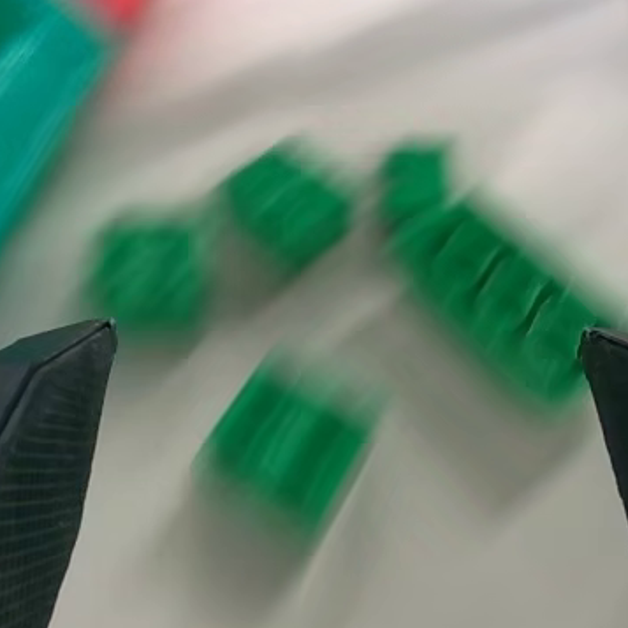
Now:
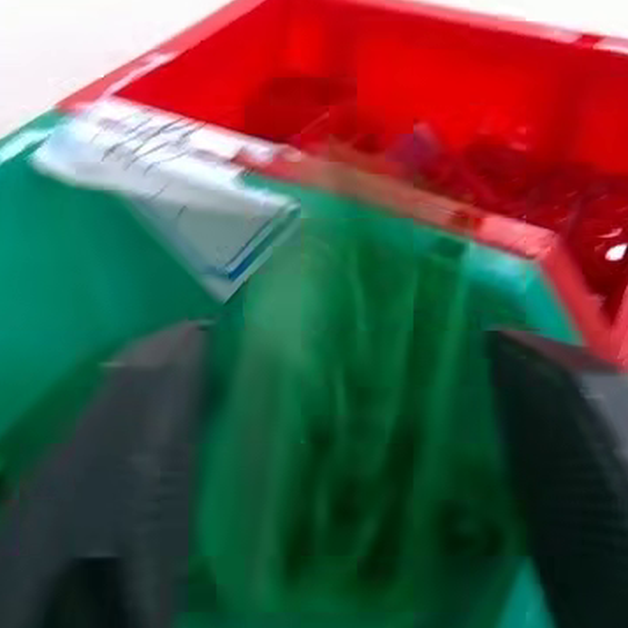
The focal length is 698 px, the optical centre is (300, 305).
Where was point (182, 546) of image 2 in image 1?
on the gripper
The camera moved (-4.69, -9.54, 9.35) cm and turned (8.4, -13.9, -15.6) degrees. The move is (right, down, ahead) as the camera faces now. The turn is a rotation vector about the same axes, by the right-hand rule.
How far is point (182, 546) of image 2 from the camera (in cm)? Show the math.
Same point in image 1: it moves with the camera, so can't triangulate
Depth by eye ~ 7.8 cm
